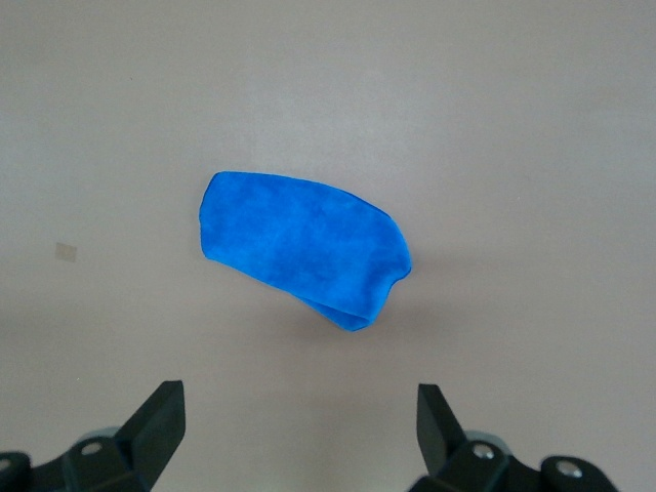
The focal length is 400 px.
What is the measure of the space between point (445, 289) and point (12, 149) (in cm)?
63.2

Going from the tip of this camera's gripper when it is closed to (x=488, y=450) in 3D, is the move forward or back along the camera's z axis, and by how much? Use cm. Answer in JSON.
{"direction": "back", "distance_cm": 6.2}

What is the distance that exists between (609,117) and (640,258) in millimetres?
199

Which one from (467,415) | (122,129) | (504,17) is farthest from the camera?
(467,415)

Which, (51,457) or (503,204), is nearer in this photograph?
(503,204)

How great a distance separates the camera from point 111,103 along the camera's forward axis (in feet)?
1.746

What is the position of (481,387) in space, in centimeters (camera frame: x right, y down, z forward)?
(22.0, 20.5, 57.7)

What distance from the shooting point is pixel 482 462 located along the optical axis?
9.9cm

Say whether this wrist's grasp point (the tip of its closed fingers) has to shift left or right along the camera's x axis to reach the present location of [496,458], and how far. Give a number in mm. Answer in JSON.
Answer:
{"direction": "right", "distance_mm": 53}

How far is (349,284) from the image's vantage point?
0.554 metres

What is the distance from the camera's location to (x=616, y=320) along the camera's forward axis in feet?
1.827

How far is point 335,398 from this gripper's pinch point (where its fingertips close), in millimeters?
452

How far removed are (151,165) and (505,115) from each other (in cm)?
48.4

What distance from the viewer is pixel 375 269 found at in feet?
1.812

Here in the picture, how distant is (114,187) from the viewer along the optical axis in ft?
1.800

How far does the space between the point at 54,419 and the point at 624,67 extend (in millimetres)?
949

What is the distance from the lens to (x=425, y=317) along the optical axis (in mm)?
564

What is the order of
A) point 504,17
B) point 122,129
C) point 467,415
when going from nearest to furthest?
point 504,17 → point 122,129 → point 467,415

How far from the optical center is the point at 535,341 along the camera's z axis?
565 millimetres

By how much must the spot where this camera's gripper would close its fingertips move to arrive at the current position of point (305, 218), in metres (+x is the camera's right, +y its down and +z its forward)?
(-0.023, -0.099, 0.382)

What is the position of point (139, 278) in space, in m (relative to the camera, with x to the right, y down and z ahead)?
(-0.274, 0.044, 0.567)

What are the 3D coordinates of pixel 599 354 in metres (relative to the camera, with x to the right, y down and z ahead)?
(0.386, 0.153, 0.565)

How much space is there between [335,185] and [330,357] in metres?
0.247

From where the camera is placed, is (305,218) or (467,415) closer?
(305,218)

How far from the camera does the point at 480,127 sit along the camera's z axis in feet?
1.722

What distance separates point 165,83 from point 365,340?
448 millimetres

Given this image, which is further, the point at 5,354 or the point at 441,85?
the point at 5,354
